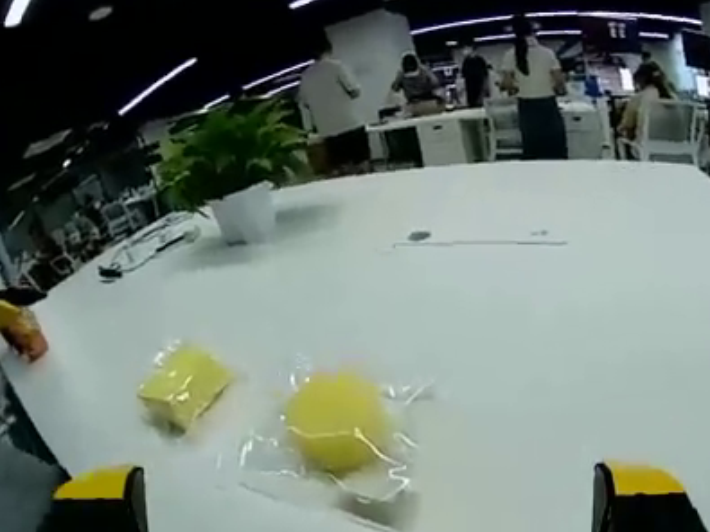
(1) Need the closer of the point at (x=466, y=142) and the point at (x=455, y=24) to the camera.
Solution: point at (x=466, y=142)
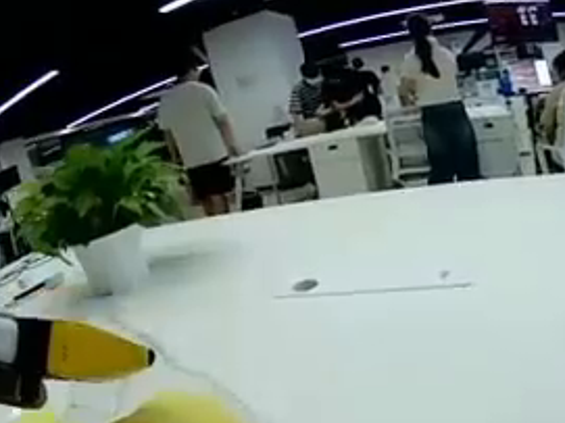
(2) Need the closer of the point at (x=480, y=178) and the point at (x=345, y=184) to the camera.
Solution: point at (x=480, y=178)
